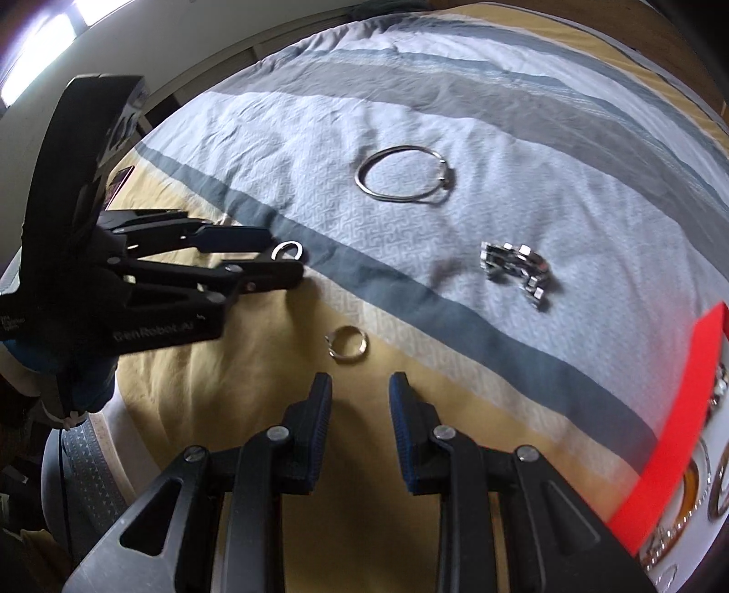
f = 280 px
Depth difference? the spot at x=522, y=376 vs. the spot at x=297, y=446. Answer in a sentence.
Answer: The depth of the spot at x=522, y=376 minus the depth of the spot at x=297, y=446 comes out to 0.040 meters.
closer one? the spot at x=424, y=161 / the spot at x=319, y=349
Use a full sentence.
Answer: Between the spot at x=319, y=349 and the spot at x=424, y=161, the nearer to the camera turns out to be the spot at x=319, y=349.
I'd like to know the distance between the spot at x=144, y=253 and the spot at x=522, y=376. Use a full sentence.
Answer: Between the spot at x=144, y=253 and the spot at x=522, y=376, the distance is 0.212 meters.
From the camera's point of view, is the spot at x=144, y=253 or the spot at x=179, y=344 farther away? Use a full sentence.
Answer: Ranking the spot at x=179, y=344 and the spot at x=144, y=253 by depth, the farther comes out as the spot at x=144, y=253.
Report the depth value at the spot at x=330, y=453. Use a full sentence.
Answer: The range from the camera to the spot at x=330, y=453 is 0.114 meters.
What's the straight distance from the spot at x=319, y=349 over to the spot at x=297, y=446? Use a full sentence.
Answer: The distance separating the spot at x=319, y=349 and the spot at x=297, y=446 is roughly 0.075 meters.
